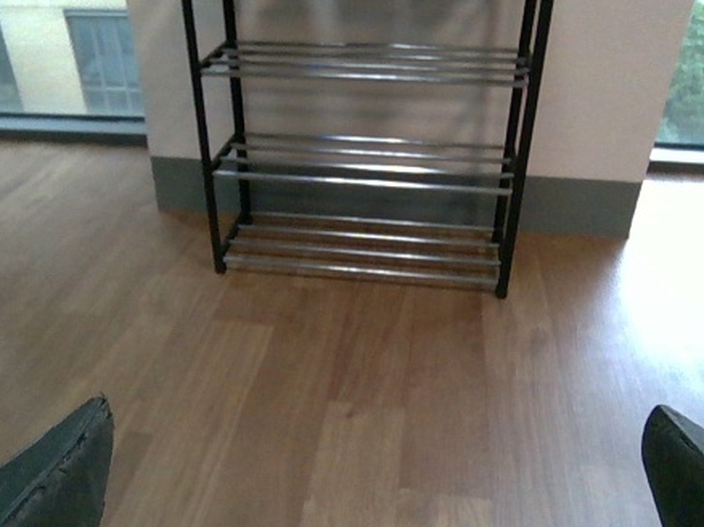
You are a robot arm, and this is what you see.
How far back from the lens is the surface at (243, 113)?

roughly 47.0 inches

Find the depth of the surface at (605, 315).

roughly 41.0 inches

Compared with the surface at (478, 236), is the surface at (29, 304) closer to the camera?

yes

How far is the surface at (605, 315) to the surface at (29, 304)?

roughly 38.0 inches

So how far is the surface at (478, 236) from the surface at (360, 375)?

roughly 17.6 inches

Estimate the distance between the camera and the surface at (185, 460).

roughly 31.4 inches

